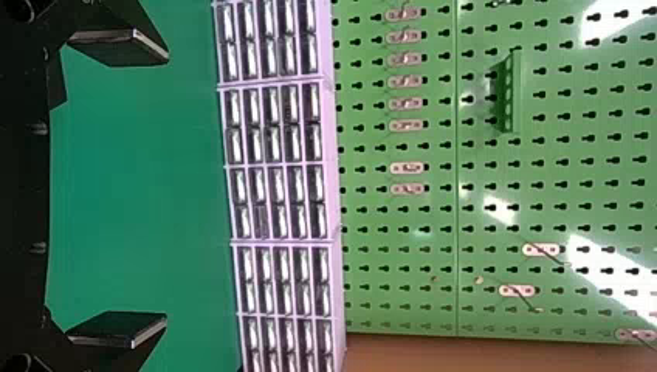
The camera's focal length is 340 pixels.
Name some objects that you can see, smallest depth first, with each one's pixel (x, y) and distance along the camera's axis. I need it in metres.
- green pegboard: [141, 222], 0.482 m
- purple storage rack: [276, 90], 0.672 m
- green pegboard: [499, 175], 0.759 m

